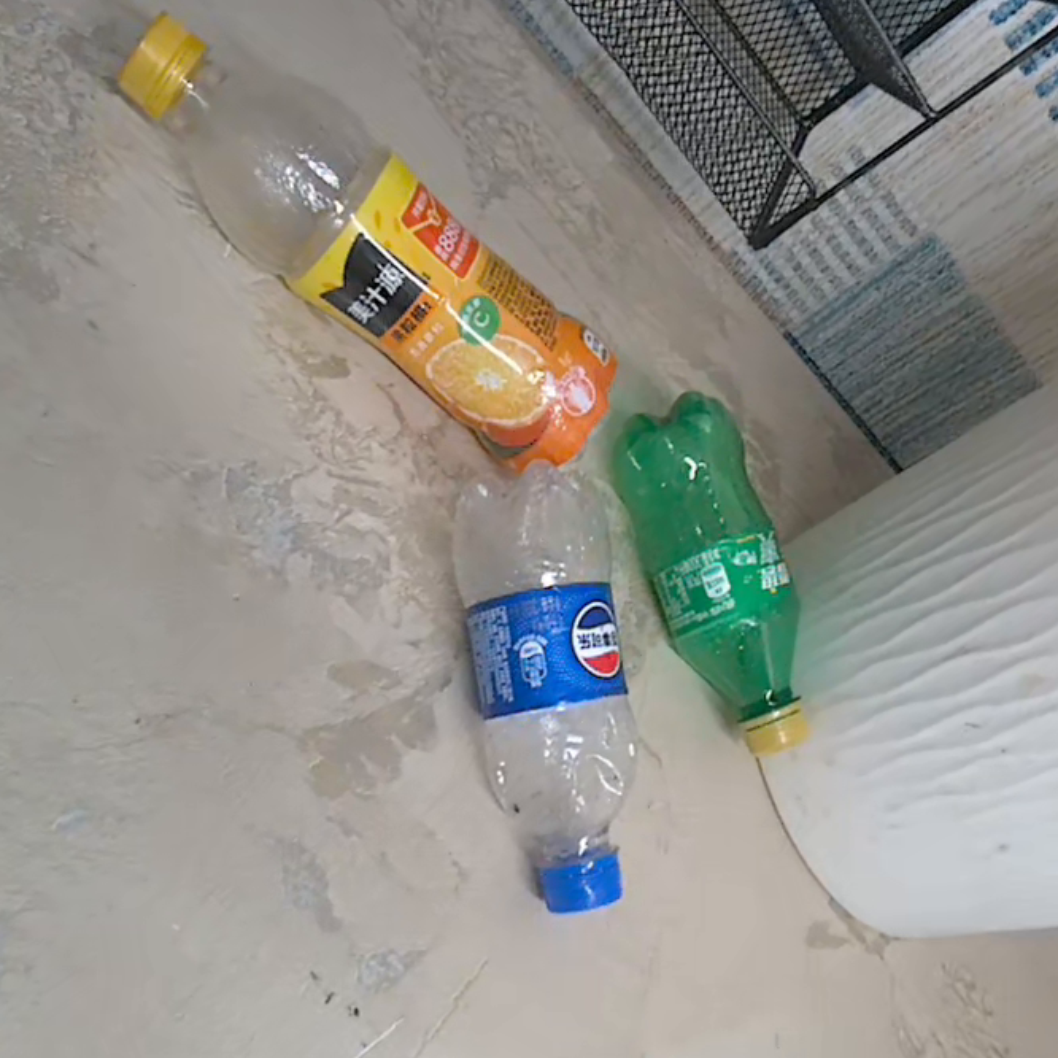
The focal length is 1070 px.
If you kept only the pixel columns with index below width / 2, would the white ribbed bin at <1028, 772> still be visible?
No
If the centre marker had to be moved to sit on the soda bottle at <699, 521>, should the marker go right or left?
Right
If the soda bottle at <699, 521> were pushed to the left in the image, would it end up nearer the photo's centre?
Yes
